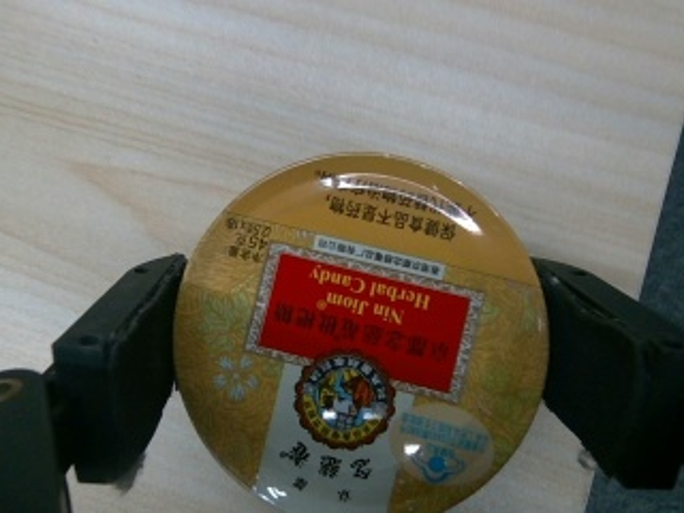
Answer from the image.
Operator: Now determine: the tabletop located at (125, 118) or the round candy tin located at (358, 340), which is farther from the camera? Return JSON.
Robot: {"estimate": "tabletop"}
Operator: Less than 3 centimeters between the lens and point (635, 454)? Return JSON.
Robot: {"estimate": false}
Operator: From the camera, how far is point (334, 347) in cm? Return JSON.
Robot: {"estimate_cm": 7.5}
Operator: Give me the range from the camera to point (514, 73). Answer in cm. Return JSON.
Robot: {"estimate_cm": 11.7}
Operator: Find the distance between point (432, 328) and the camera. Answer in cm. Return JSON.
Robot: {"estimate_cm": 7.6}
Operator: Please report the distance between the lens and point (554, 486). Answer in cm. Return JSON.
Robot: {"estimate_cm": 11.2}
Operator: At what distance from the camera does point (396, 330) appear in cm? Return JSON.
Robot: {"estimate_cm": 7.6}
